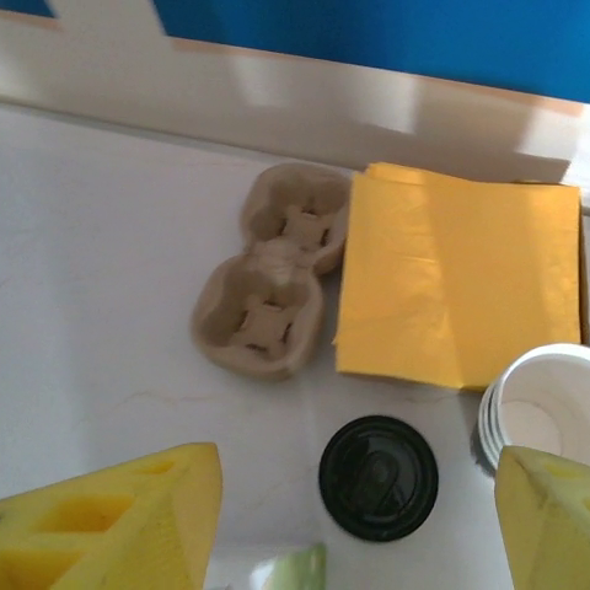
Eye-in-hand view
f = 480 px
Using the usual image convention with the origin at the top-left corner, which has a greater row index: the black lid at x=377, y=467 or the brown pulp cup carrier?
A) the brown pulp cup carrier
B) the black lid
B
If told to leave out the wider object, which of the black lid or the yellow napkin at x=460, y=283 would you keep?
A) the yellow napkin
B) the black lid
B
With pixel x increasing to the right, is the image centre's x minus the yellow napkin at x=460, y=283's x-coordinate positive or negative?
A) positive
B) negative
B
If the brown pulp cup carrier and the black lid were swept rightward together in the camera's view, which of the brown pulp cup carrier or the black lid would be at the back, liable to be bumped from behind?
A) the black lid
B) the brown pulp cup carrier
B
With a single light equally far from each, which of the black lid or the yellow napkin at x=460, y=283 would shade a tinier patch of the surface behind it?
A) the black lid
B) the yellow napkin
A
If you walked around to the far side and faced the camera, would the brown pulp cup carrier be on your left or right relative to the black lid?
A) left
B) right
B
